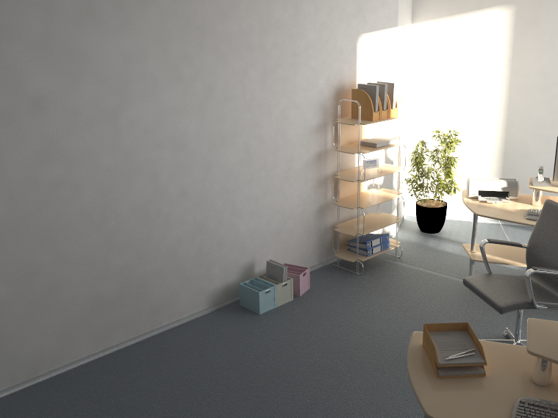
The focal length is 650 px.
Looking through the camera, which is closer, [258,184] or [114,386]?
[114,386]

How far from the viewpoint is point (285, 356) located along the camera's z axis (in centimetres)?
457

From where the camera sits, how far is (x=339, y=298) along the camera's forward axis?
17.8ft

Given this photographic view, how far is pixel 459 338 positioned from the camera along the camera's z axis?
313cm

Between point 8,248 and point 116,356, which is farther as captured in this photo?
point 116,356

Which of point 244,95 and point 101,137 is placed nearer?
point 101,137

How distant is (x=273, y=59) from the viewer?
17.0 feet

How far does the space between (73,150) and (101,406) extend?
5.27 feet

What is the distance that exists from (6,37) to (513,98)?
4964 mm

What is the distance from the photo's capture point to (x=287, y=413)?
3944mm

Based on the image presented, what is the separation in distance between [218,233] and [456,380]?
2667 mm

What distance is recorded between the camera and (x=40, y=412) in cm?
405

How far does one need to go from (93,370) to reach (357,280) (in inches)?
93.9

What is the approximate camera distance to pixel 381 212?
659 cm

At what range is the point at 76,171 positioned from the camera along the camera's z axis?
427cm

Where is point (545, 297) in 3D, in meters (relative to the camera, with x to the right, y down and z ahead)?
(1.76, 0.58, 4.21)

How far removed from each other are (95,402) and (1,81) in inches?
79.2

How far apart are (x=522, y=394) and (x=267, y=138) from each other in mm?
3106

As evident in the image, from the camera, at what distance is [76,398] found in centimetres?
417

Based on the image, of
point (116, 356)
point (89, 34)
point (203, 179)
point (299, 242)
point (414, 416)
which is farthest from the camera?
point (299, 242)

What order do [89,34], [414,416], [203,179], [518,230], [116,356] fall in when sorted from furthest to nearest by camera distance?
[518,230], [203,179], [116,356], [89,34], [414,416]

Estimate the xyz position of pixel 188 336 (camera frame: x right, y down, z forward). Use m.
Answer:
(-0.67, 0.95, 4.90)

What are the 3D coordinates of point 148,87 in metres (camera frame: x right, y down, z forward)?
(-0.89, -0.82, 4.48)
